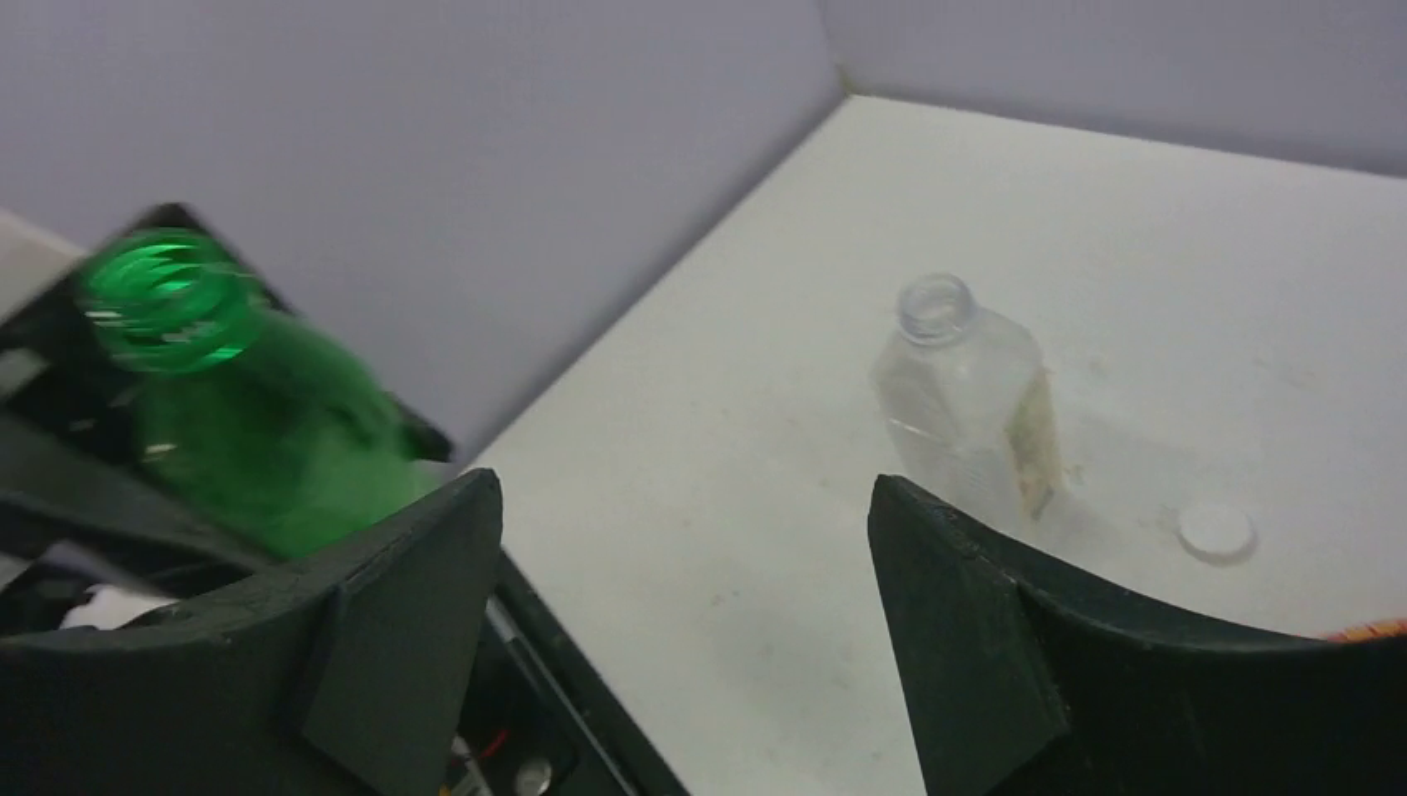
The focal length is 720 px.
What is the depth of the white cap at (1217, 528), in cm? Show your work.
Physical size ≈ 3.8 cm
Edge pixels: (1217, 504), (1217, 563)
Apparent size = 563 - 504 = 59 px
Distance = focal length × physical size / apparent size = 720 × 3.8 / 59 = 46.4 cm
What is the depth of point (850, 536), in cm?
56.4
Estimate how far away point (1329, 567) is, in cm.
42.0
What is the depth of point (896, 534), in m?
0.129
